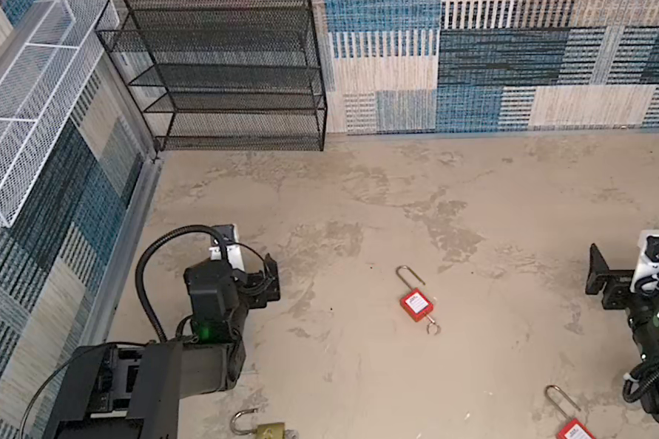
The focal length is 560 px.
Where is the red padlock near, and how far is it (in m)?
(575, 438), 0.815 m
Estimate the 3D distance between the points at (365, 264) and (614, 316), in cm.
44.2
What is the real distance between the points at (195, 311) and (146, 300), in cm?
7.3
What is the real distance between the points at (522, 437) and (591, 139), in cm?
67.9
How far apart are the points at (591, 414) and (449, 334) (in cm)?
24.7
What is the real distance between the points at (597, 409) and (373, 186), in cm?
57.3
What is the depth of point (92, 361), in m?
0.491
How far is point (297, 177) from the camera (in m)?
1.168
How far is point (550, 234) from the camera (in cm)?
106.4
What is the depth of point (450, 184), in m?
1.156
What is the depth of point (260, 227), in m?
1.084
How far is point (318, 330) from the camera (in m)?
0.942
